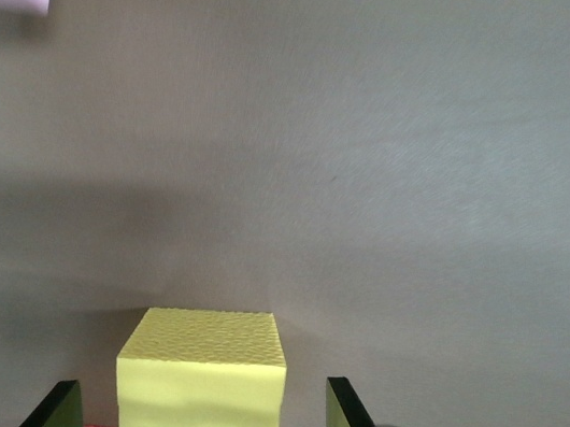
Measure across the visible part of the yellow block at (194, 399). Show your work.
True size ≈ 5.6 cm
Opposite edges: (118, 399), (280, 401)
Size in pixels = √((280 - 118)² + (401 - 399)²) = 162 px
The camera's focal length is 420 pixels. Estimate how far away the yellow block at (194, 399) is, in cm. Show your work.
Depth = focal length × true size / size in pixels = 420 × 5.6 / 162 = 14.5 cm
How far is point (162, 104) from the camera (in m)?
0.19
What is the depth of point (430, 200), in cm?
19.7
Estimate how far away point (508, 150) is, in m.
0.19
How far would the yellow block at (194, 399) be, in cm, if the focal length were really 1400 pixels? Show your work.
Depth = focal length × true size / size in pixels = 1400 × 5.6 / 162 = 48.4 cm
